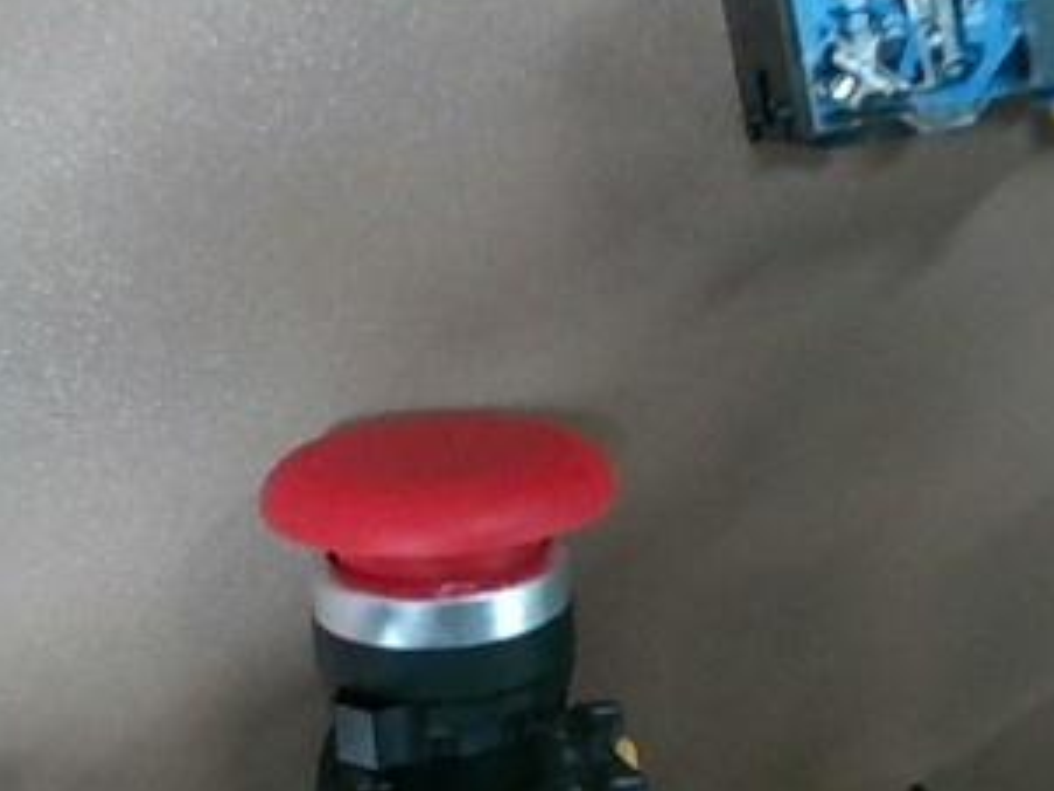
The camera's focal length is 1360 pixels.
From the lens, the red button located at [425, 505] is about 14 centimeters away.
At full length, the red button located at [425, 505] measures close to 4 centimeters.
